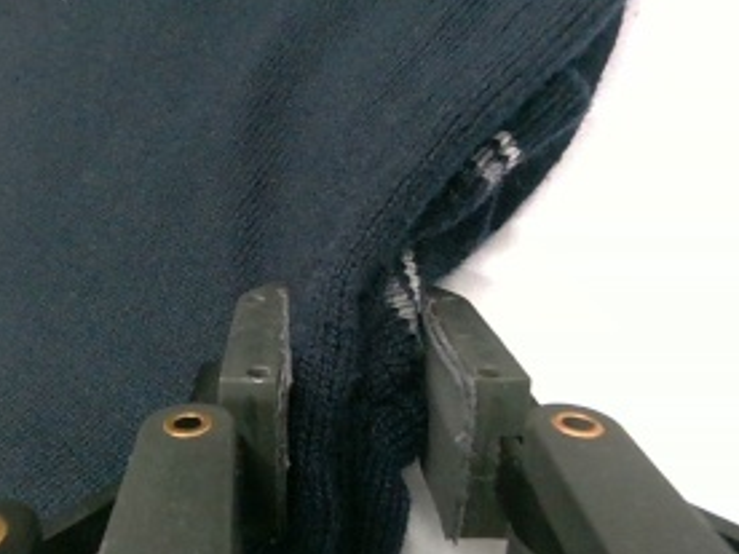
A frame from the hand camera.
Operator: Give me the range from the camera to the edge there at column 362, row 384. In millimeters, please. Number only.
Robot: 83
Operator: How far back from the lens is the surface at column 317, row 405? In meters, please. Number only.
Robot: 0.080
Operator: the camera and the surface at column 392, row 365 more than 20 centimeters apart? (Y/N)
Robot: N
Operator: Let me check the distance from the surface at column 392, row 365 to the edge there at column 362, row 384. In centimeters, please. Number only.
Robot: 0.5
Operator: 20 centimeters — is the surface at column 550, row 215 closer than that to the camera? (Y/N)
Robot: Y
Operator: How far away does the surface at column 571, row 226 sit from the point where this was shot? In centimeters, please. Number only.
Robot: 11.8
